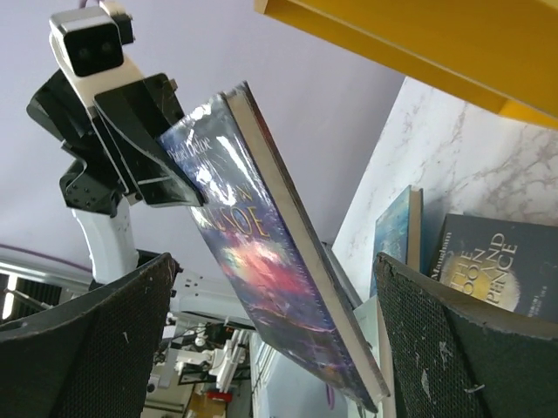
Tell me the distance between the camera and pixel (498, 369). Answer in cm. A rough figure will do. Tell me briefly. The photo places pixel (498, 369) at a depth of 6 cm.
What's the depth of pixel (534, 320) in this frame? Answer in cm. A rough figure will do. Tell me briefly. The camera sees pixel (534, 320) at a depth of 7 cm.
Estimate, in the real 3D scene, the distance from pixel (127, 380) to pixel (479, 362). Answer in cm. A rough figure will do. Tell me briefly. distance from pixel (127, 380) to pixel (479, 362) is roughly 9 cm
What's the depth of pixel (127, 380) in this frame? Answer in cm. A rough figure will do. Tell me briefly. The photo places pixel (127, 380) at a depth of 10 cm.
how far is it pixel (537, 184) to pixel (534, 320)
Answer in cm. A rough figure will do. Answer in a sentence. The vector from pixel (537, 184) to pixel (534, 320) has a length of 38 cm.
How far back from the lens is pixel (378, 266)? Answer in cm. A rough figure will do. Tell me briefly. Pixel (378, 266) has a depth from the camera of 14 cm.
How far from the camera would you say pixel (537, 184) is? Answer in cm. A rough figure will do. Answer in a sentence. From the viewpoint of this photo, pixel (537, 184) is 37 cm away.
